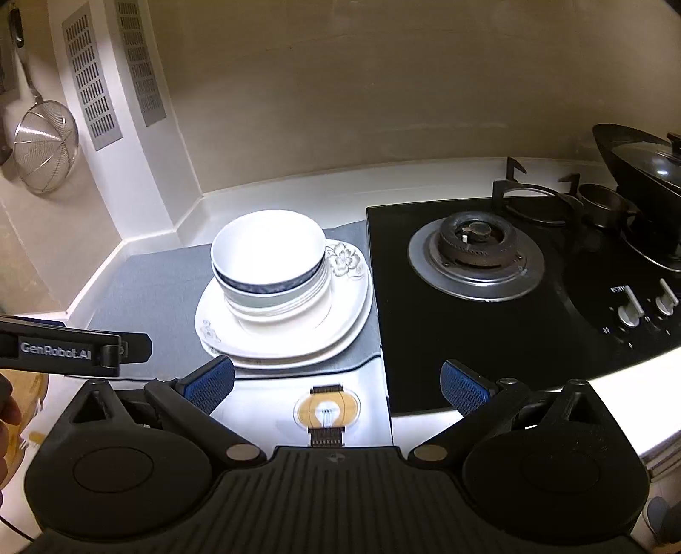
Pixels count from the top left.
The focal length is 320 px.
[request] Which side of the black hob @ (564, 330) do I nudge, left or right, so it ends up closer to the middle of the image?
[reply] Right
[request] Would the black hob @ (564, 330) survive a crop that discards the left half of the image?
[reply] Yes
